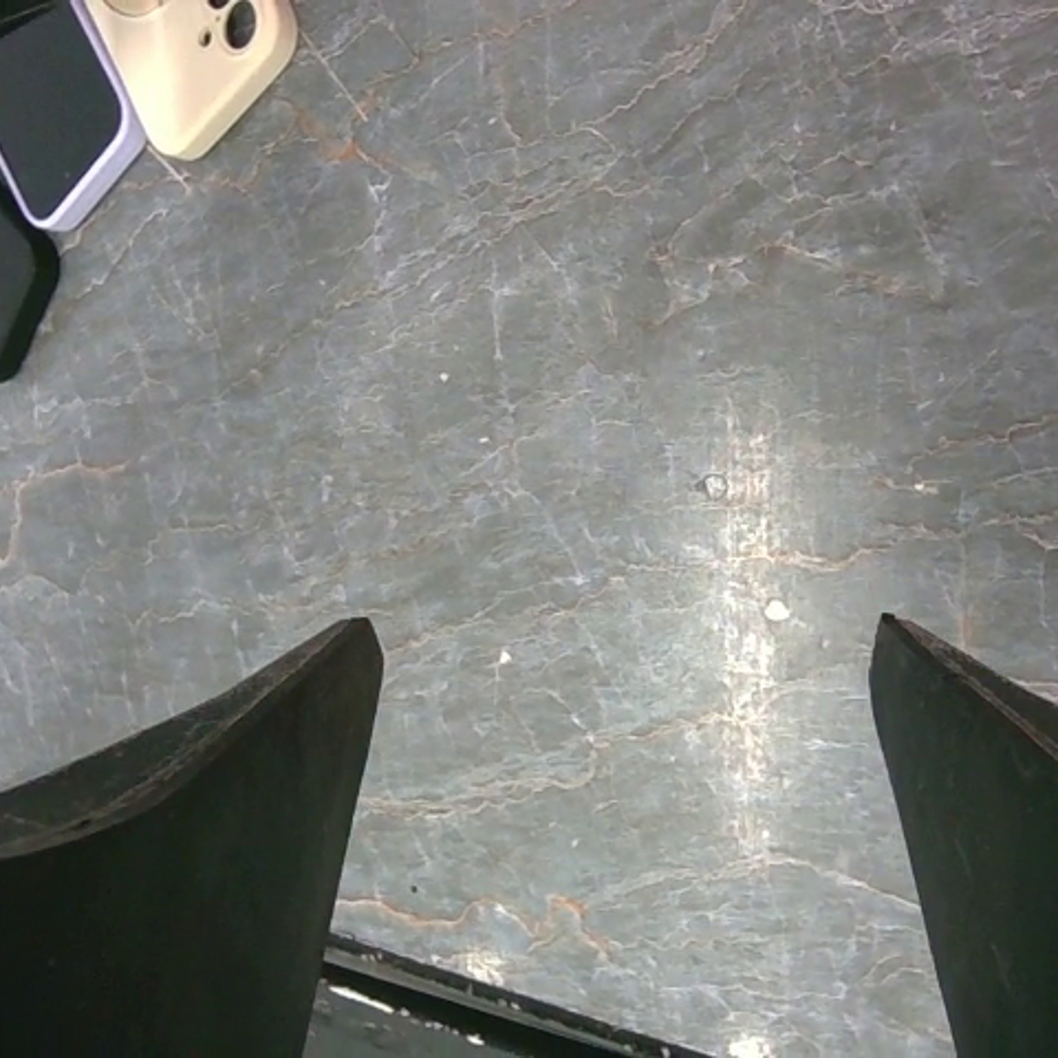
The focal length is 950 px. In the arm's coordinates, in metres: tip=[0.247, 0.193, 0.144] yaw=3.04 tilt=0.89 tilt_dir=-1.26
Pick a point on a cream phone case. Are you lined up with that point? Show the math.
Cream phone case: pixel (195, 78)
Where the gripper would land if lowered vertically: (840, 552)
Gap right in the picture ≈ -0.231 m
Gap up in the picture ≈ 0.165 m
Picture right, in the arm's axes = (cos(yaw), sin(yaw)) = (cos(3.04), sin(3.04)) = (-0.995, 0.101)
Picture up, in the arm's axes = (-sin(yaw), cos(yaw)) = (-0.101, -0.995)
Move = gap right × picture right + gap up × picture up = -0.231 × (-0.995, 0.101) + 0.165 × (-0.101, -0.995) = (0.213, -0.188) m
Target = tip + move = (0.247, 0.193) + (0.213, -0.188) = (0.460, 0.005) m
Length of the move = √(0.213² + (-0.188)²) = 0.284 m
Lined up (within 0.02 m)? 0.284 ≥ 0.02, so no
